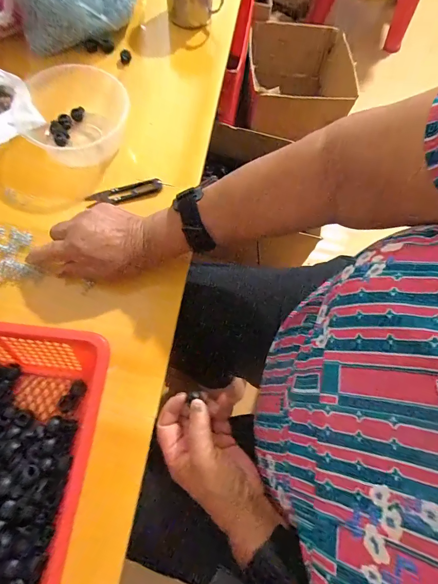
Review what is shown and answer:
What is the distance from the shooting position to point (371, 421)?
196 mm

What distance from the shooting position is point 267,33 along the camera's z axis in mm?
1005

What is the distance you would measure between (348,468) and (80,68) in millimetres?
554

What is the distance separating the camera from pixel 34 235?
1.328 ft

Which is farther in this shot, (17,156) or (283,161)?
(17,156)

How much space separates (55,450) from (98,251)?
0.673 ft

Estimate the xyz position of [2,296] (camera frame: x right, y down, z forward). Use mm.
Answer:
(-253, 5, 376)

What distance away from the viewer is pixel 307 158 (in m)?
0.276

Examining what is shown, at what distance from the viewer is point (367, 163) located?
0.840 feet

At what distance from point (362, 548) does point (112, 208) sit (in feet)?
1.210

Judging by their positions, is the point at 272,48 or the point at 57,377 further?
the point at 272,48

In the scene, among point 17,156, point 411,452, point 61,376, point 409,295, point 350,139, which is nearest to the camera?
point 411,452

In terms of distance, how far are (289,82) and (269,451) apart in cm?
126.6

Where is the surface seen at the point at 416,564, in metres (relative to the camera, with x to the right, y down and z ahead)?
(0.095, 0.130, 0.154)

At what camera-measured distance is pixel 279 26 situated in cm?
98.2

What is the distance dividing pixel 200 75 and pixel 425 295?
0.635m

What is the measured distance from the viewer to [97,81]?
45.9cm

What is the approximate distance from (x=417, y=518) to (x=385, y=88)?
1.845 metres

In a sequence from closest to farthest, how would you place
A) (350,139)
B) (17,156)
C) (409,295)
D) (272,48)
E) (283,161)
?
(409,295), (350,139), (283,161), (17,156), (272,48)

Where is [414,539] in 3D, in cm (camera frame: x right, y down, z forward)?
(9.6, 12.2, 15.9)

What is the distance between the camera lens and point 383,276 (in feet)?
0.707

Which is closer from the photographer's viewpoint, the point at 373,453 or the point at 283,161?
the point at 373,453

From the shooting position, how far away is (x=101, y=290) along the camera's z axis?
0.392 meters
